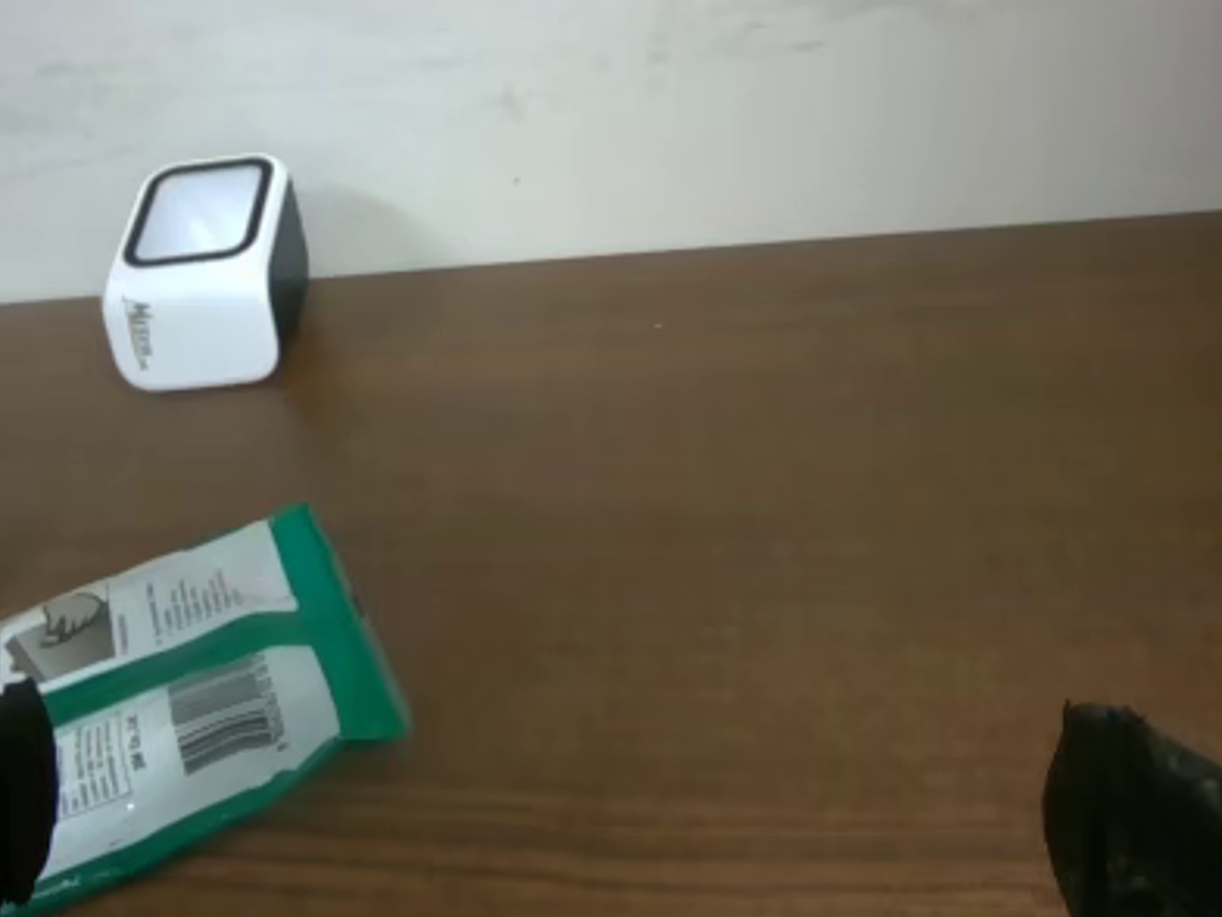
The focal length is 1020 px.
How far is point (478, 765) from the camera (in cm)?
30.2
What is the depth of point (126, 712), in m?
0.32
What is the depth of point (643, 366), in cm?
49.9
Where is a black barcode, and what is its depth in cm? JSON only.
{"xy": [226, 700], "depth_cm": 31.7}
